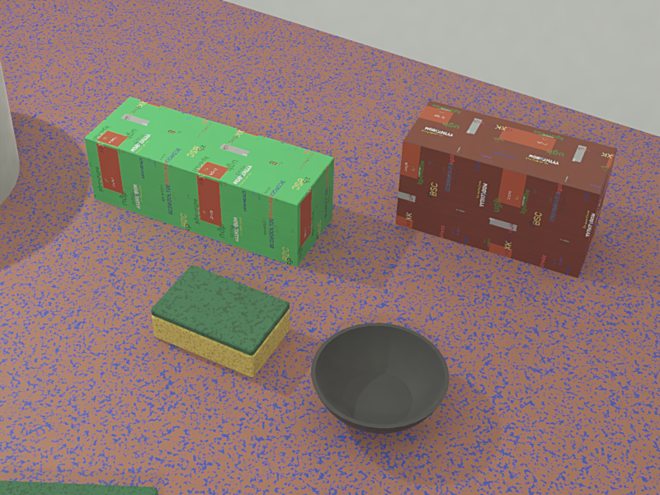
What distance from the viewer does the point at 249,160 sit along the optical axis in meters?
0.839

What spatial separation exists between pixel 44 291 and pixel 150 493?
245mm

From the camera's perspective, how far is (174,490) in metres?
0.678

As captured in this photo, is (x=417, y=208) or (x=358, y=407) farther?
(x=417, y=208)

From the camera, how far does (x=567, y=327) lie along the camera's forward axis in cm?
80.0

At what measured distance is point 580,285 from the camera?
32.91 inches

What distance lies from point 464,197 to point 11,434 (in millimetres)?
398

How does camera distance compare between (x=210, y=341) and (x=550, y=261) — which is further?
(x=550, y=261)

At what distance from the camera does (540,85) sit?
234.7cm

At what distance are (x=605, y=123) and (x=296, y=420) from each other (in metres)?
0.483

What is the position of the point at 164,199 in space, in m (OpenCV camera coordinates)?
(-0.141, -0.041, 0.862)

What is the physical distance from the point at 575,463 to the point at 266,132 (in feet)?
1.475

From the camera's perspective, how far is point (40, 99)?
1018 millimetres

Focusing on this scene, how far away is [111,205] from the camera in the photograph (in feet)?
2.943

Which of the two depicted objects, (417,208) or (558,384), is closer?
(558,384)

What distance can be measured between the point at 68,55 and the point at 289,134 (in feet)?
0.904

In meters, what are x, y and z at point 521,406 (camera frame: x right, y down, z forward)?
(0.140, 0.116, 0.740)

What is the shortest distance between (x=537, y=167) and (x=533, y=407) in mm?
192

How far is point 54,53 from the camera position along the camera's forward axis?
3.554 ft

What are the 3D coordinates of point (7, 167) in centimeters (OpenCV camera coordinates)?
(-28.4, -7.0, 89.2)

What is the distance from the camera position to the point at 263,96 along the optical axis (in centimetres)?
103.2
